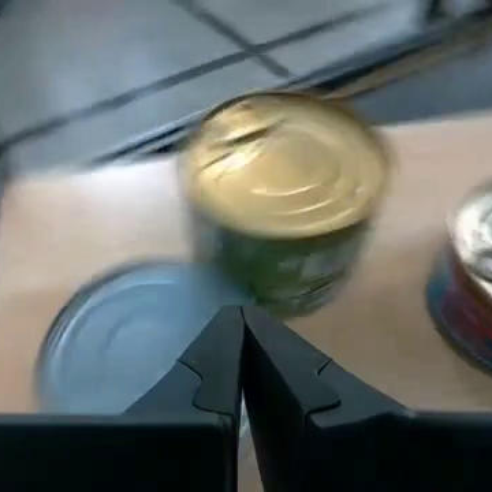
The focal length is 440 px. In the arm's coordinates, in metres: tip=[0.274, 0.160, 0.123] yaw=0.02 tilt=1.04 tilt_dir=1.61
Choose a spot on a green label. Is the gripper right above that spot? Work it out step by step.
Green label: at (297, 271)
Going straight down, the gripper lands at: (238, 466)
Error right in the image ~ 0.025 m
Error up in the image ~ 0.053 m
Image right, in the arm's axes = (cos(yaw), sin(yaw)) = (cos(0.02), sin(0.02)) = (1.000, 0.020)
Image up, in the arm's axes = (-sin(yaw), cos(yaw)) = (-0.020, 1.000)
Move = error right * image right + error up * image up = 0.025 * (1.000, 0.020) + 0.053 * (-0.020, 1.000) = (0.024, 0.053) m
Goal = tip + move = (0.274, 0.160) + (0.024, 0.053) = (0.298, 0.213) m
Length of the move = sqrt(0.024**2 + 0.053**2) = 0.058 m
Lined up (within 0.02 m)? 0.058 >= 0.02, so no
